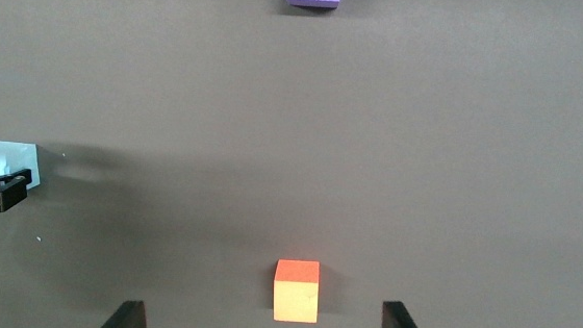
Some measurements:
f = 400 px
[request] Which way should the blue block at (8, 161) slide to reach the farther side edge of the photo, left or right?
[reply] Right
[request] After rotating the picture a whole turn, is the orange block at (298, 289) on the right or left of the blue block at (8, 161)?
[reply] Right
